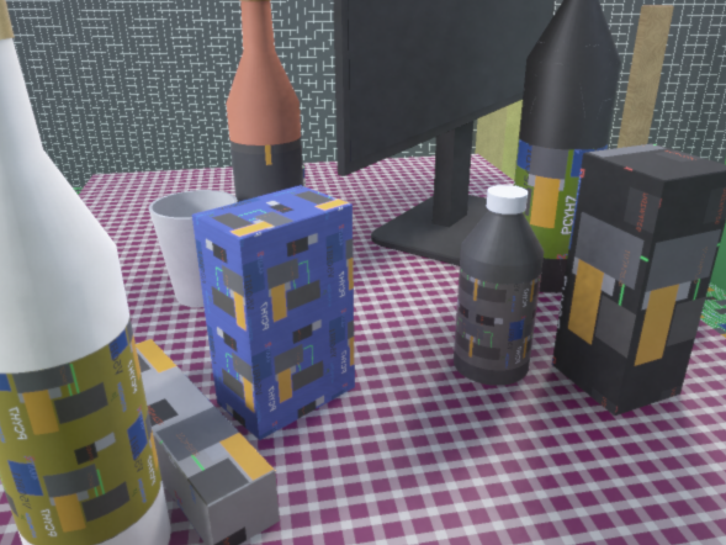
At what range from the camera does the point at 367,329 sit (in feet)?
1.932

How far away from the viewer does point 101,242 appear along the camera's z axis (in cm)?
28.7

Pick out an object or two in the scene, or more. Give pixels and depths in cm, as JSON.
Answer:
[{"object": "box", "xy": [205, 458], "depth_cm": 37.5}, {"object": "bottle", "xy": [565, 116], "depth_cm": 57.4}, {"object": "monitor", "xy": [430, 80], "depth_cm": 64.2}]

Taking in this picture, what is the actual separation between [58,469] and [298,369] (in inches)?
7.36

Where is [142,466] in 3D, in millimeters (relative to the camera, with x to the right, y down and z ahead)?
(-118, 104, 331)

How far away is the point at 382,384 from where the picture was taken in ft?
1.676

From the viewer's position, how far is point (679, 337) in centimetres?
46.2

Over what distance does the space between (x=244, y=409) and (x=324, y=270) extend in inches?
4.68

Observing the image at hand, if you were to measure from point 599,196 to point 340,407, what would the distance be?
0.826 feet

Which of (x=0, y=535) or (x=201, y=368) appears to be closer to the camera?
(x=0, y=535)

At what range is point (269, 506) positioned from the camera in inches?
14.68

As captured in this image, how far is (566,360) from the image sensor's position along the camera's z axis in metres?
0.513

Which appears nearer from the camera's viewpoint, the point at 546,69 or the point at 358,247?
the point at 546,69

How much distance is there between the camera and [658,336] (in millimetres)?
451

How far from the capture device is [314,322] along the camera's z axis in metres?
0.449

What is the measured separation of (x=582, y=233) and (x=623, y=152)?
0.066 meters

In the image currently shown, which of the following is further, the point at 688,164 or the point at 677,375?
the point at 677,375

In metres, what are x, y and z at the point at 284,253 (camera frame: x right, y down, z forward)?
(-0.052, -0.013, 0.408)
